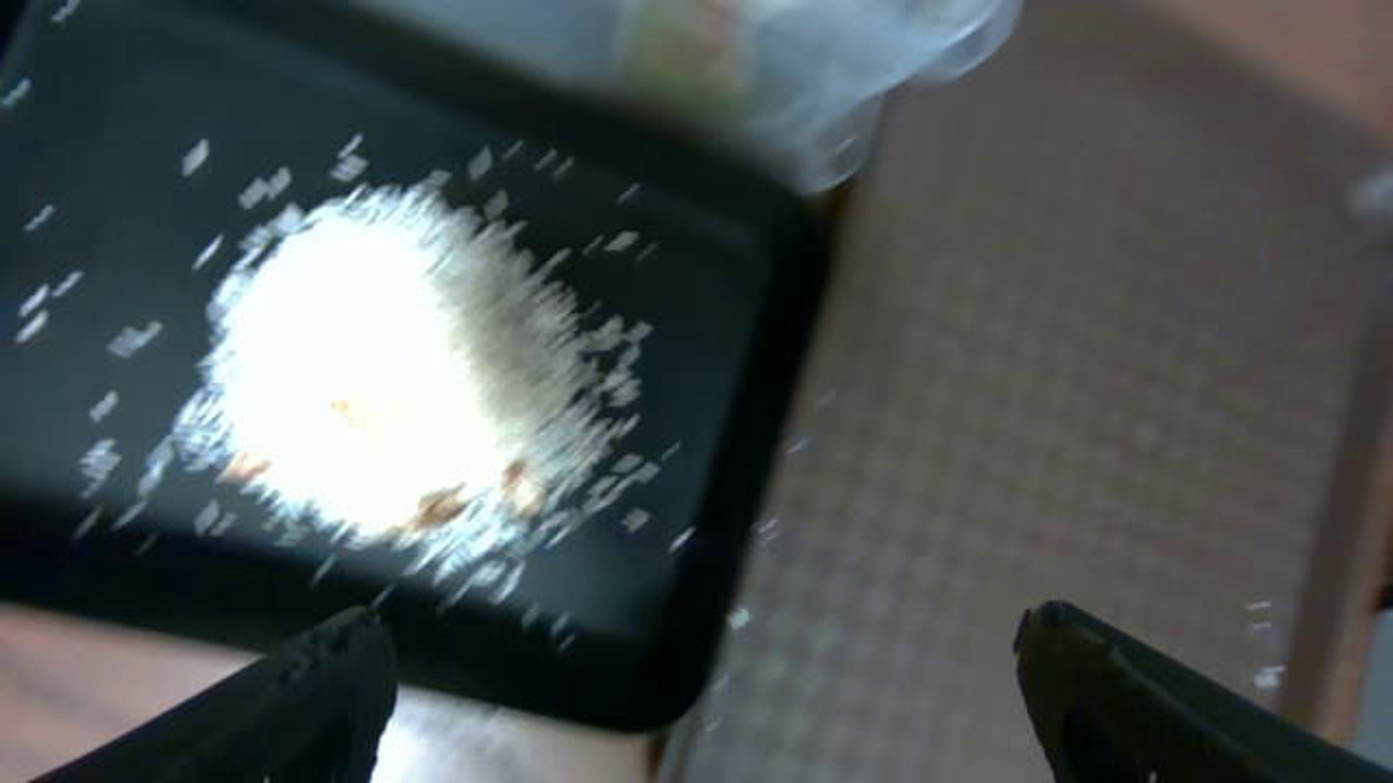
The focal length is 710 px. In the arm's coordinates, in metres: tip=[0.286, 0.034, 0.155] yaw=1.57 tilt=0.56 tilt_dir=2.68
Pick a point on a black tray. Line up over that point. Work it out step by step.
Black tray: pixel (257, 77)
Spot straight below the gripper: (575, 504)
Error right in the image ≈ -0.106 m
Error up in the image ≈ 0.141 m
Image right, in the arm's axes = (cos(yaw), sin(yaw)) = (cos(1.57), sin(1.57)) = (0.001, 1.000)
Image up, in the arm's axes = (-sin(yaw), cos(yaw)) = (-1.000, 0.001)
Move = error right · image right + error up · image up = -0.106 · (0.001, 1.000) + 0.141 · (-1.000, 0.001) = (-0.141, -0.106) m
New position = tip + move = (0.286, 0.034) + (-0.141, -0.106) = (0.145, -0.072) m
Length of the move = √((-0.141)² + (-0.106)²) = 0.176 m
Lined up before the move (within 0.02 m)? 0.176 ≥ 0.02, so no
